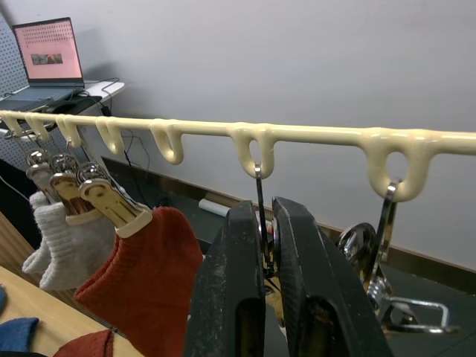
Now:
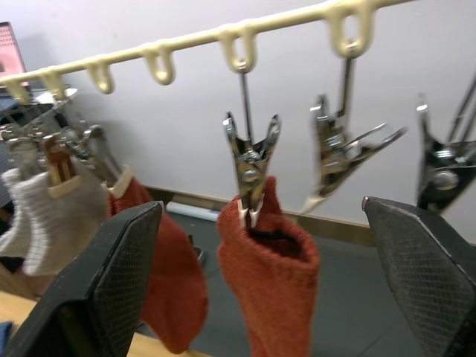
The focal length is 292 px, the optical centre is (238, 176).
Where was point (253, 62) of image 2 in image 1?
moved
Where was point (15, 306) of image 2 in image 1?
[44, 300]
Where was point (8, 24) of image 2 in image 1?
[69, 19]
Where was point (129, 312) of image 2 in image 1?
on the gripper
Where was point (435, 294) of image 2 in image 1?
on the gripper
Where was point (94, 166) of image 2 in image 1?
moved
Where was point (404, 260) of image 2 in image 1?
on the gripper
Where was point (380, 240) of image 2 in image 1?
on the gripper
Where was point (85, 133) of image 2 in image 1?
moved
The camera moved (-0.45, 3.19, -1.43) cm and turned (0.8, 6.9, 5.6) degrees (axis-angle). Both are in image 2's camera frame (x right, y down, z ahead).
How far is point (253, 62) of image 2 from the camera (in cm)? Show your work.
Match in image 1: it moved, so can't triangulate
Depth ≈ 13.1 cm
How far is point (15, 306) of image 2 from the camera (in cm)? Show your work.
Match in image 1: (44, 300)
Lens distortion: small
With the camera's turn undone = (44, 300) rotated by (-0.8, -6.9, -5.6) degrees = (2, 339)
Shift in y = 339 - 306 = 33 px
Pixels from centre = 339 - 176 = 163 px
Depth = (focal length * move down - pixels from centre * move ahead) / shift = (292 * 3.19 - 163 * (-1.43)) / 33 = (931.48 - (-233.09)) / 33 = 1164.57 / 33 = 35.3 cm
